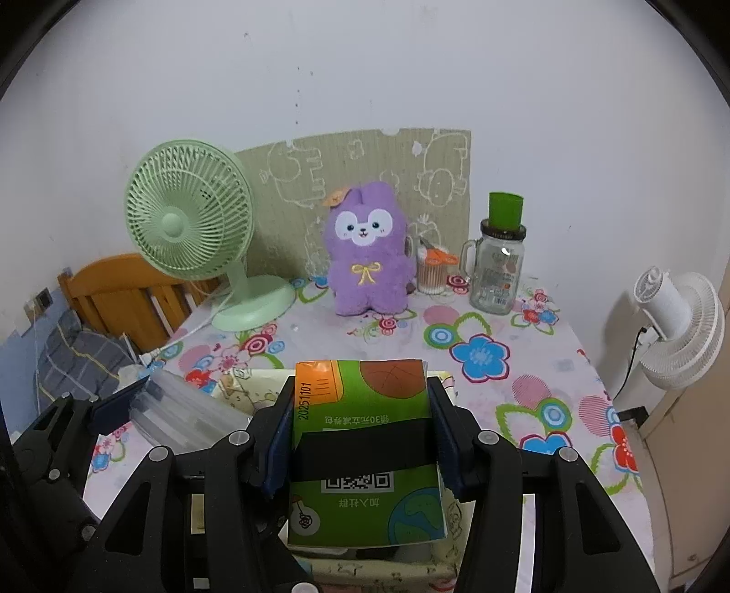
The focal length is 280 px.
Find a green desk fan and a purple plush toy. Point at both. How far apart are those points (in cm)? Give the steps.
Green desk fan: at (188, 209), depth ≈ 28.8 cm
Purple plush toy: at (371, 270), depth ≈ 41.4 cm
Difference across the image ≈ 24.2 cm
Depth difference = 41.4 − 28.8 = 12.6 cm
Straight-line distance = √(difference across the image² + depth difference²) = √(24.2² + 12.6²) = 27.3 cm
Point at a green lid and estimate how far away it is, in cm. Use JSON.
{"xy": [505, 206], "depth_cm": 33.2}
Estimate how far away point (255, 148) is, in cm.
43.5
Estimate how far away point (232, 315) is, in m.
0.449
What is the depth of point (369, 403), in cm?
9.8
